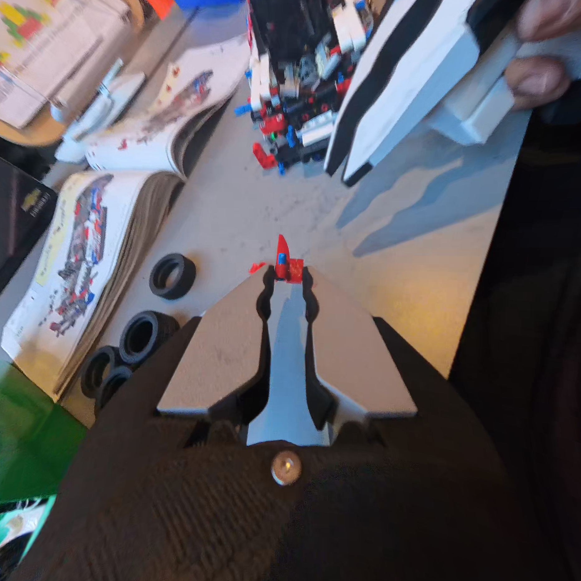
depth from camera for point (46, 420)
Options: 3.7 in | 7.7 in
7.7 in
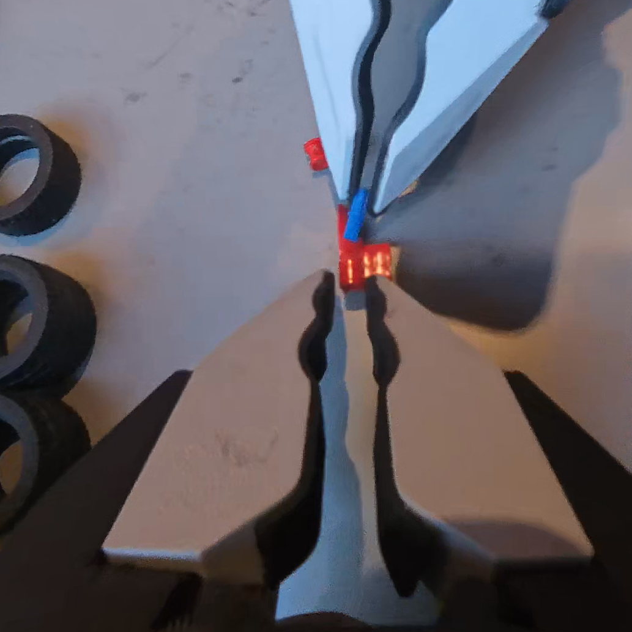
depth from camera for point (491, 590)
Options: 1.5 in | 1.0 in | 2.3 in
2.3 in
